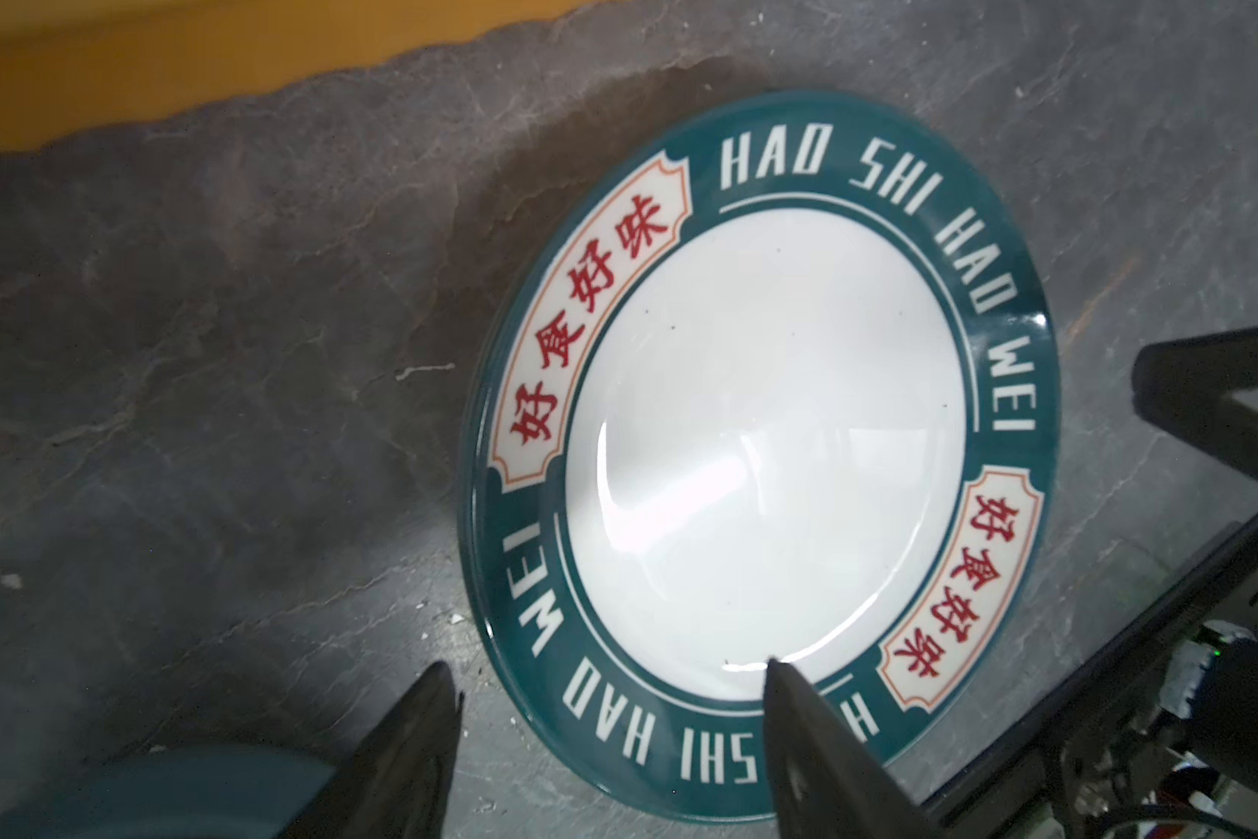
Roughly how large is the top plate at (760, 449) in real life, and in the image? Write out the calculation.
Actual size ≈ 19.6 cm
Edges: (573, 769), (947, 146)
Apparent size = √((947 - 573)² + (769 - 146)²) = 727 px
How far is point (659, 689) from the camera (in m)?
0.15
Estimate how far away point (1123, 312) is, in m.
0.23
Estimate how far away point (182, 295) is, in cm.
12.0
